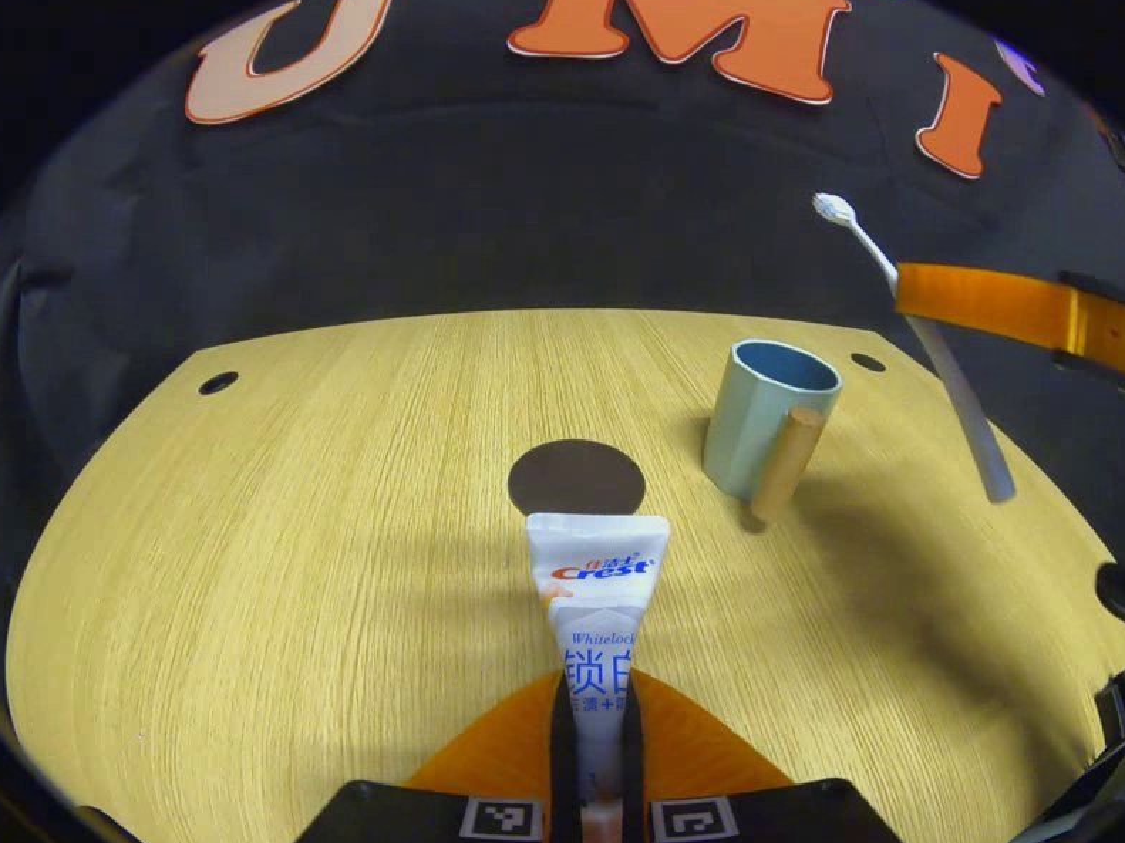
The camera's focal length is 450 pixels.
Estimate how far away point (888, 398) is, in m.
0.443
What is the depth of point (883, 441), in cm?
37.0
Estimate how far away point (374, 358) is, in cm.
42.0
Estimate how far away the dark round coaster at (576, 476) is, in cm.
30.3
